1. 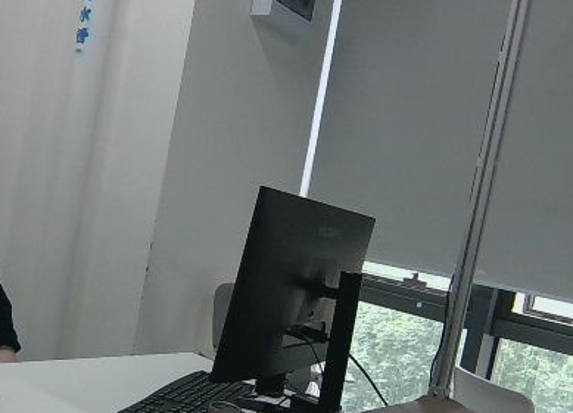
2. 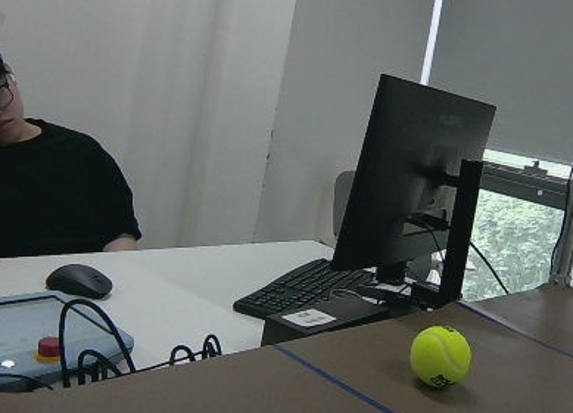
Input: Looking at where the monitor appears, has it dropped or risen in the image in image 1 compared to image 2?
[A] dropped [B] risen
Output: A
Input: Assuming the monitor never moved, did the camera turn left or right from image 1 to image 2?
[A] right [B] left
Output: B
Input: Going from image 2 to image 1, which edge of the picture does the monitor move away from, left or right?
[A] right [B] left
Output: A
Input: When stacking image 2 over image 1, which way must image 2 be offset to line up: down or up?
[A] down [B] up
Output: A
